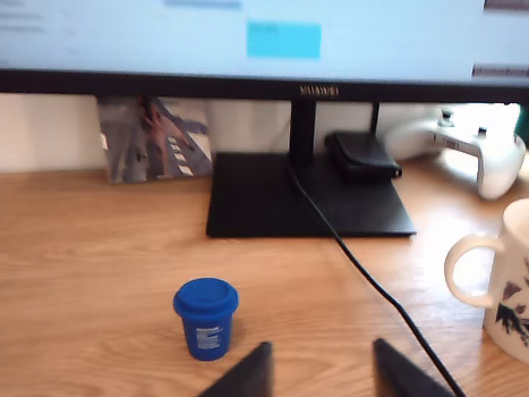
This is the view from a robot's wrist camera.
the blue coffee capsule actual length ... 4.7 cm
required jaw opening for the blue coffee capsule ... 2.8 cm
more distant: the wooden desk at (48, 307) or the blue coffee capsule ... the wooden desk
direct distance the blue coffee capsule at (205, 319)–the wooden desk ... 12.7 cm
